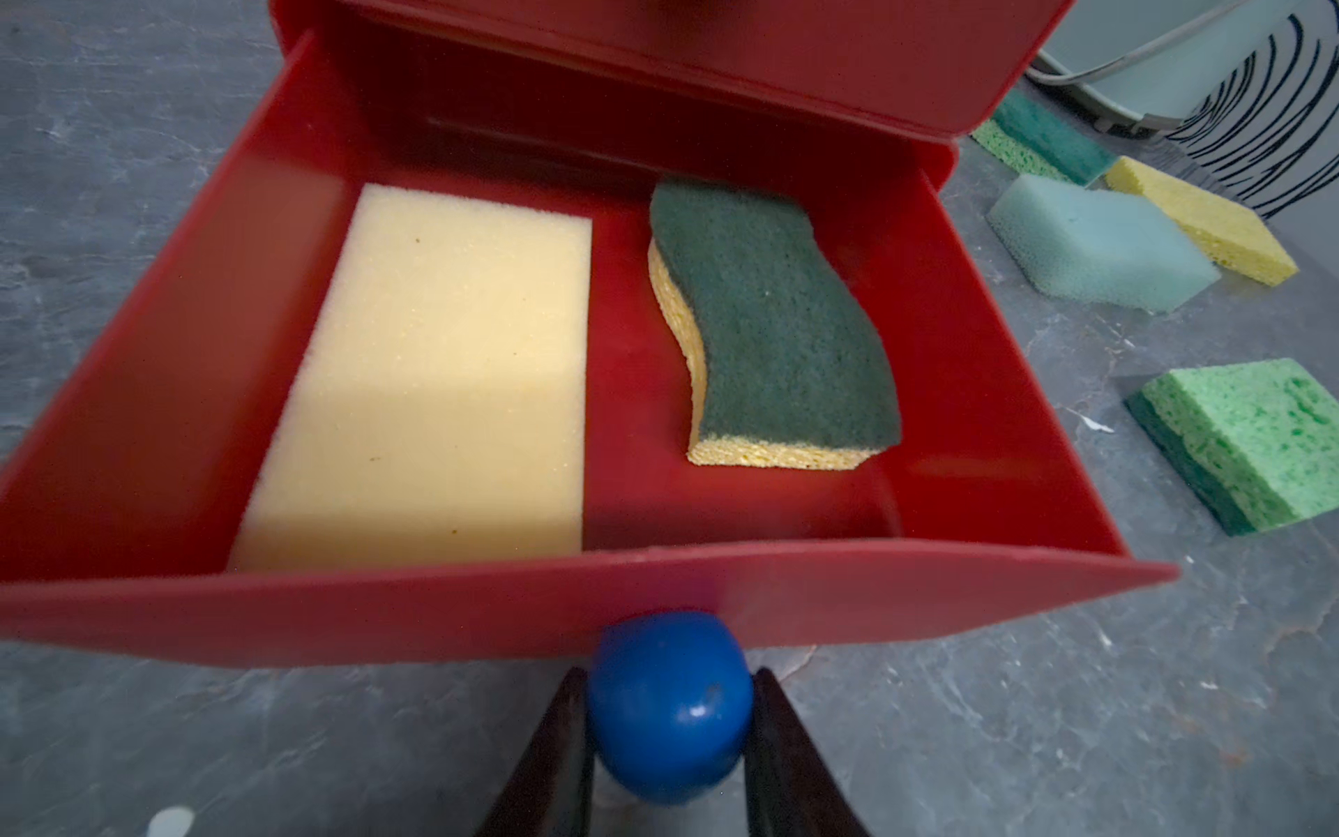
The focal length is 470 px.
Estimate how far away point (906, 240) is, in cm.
16.5
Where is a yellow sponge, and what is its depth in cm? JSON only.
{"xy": [427, 378], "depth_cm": 12.1}
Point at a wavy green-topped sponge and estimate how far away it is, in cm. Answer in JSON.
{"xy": [775, 319], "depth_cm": 16.2}
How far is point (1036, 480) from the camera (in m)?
0.117
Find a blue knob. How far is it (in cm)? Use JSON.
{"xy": [667, 723], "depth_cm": 7.0}
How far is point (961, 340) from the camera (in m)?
0.141
